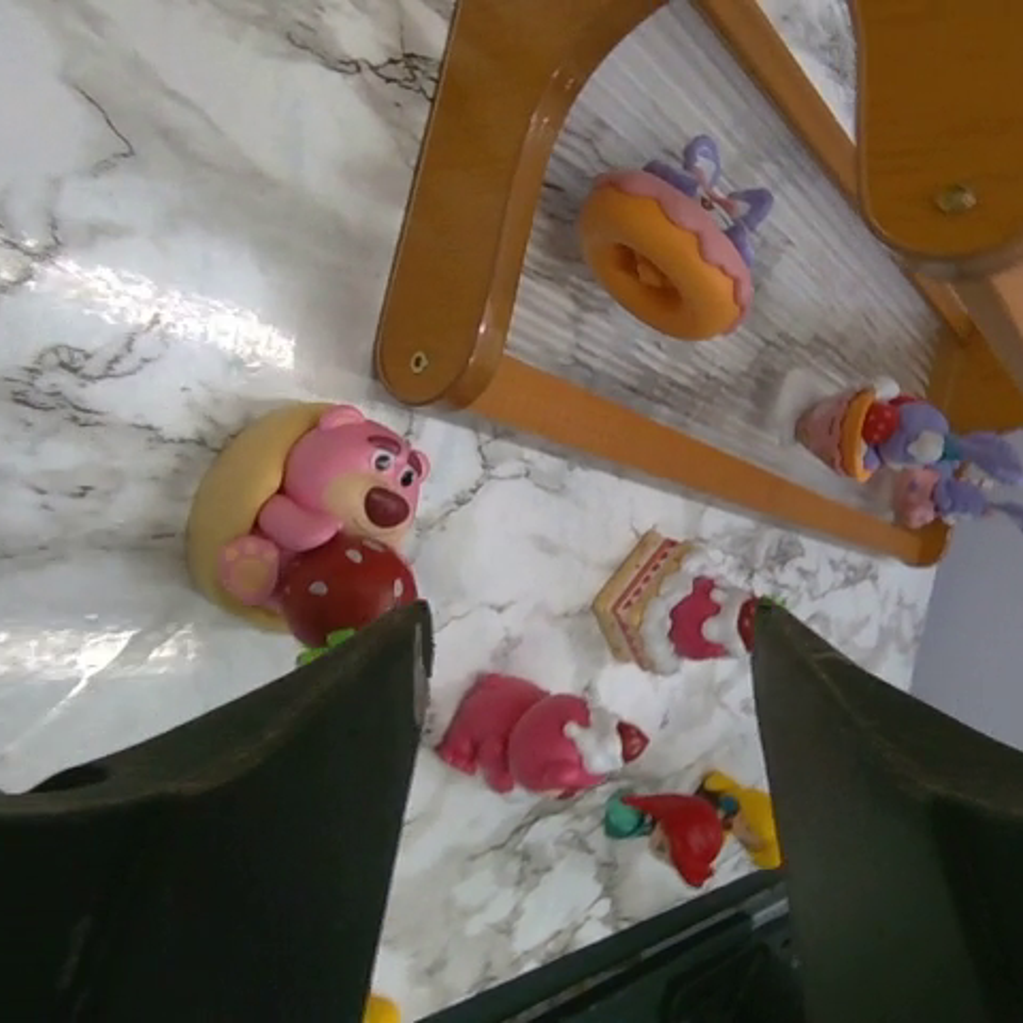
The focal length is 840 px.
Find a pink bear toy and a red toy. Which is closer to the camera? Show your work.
Pink bear toy: at (540, 740), depth ≈ 26.9 cm
Red toy: at (687, 836), depth ≈ 36.4 cm
Depths: 26.9 < 36.4
Answer: pink bear toy
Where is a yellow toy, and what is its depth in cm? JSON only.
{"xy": [749, 815], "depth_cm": 43.2}
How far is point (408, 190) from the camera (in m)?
0.238
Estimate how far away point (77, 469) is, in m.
0.184
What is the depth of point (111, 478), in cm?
19.0
